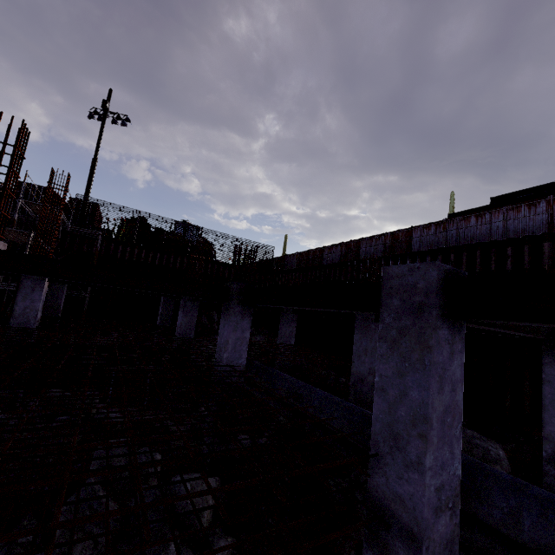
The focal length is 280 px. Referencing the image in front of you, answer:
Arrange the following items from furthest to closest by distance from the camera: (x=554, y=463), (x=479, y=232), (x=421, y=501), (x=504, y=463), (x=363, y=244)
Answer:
(x=363, y=244), (x=479, y=232), (x=504, y=463), (x=554, y=463), (x=421, y=501)

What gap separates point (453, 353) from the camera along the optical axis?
277 centimetres

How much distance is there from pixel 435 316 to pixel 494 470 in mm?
2983

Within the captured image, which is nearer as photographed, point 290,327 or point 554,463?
point 554,463

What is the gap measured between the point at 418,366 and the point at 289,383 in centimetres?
563

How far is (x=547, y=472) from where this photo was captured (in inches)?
207

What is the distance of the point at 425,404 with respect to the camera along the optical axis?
2.54 meters

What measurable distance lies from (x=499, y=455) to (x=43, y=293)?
1367 centimetres

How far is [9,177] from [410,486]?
740cm

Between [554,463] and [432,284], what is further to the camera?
[554,463]

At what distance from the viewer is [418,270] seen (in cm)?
283

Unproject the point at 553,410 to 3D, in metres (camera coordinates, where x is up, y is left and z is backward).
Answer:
(-2.56, -5.31, -5.34)

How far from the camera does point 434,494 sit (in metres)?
2.48

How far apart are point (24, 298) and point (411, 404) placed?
11.0 m

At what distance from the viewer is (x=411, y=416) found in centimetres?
263

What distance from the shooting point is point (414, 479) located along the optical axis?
8.24 ft

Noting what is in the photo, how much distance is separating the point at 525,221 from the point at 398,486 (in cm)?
1417

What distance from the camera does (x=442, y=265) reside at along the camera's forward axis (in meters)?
2.75

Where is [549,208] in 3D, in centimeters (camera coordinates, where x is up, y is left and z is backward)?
(284, -1121, -1145)

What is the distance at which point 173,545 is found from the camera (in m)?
3.85

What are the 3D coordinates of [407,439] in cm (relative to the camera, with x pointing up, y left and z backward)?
(-153, -123, -263)

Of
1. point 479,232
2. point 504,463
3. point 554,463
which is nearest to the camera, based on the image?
point 554,463

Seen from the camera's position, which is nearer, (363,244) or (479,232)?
(479,232)
